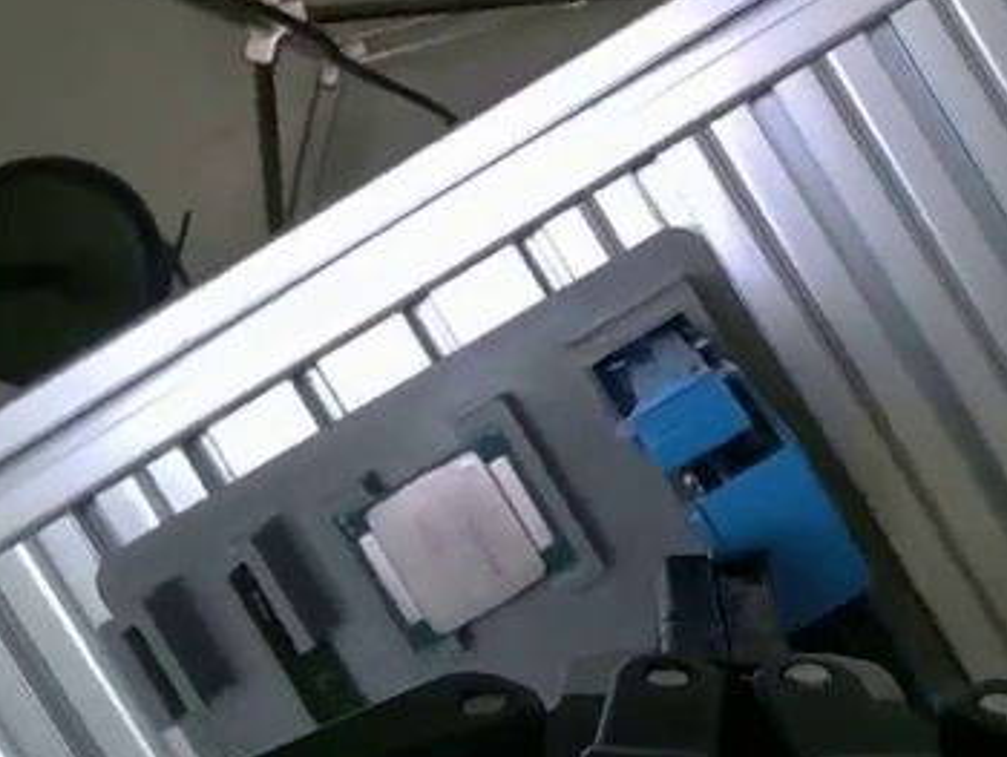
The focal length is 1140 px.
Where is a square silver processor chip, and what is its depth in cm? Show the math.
Location: (453, 545)
Edge pixels: (385, 586), (532, 496)
Size in the image = sqrt((532 - 385)^2 + (586 - 496)^2) = 172 px
Physical size ≈ 5.0 cm
Depth = focal length * physical size / size in the image = 1140 * 5.0 / 172 = 33.1 cm
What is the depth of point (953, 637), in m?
0.341
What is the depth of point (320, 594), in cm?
33.0
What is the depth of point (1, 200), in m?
1.085
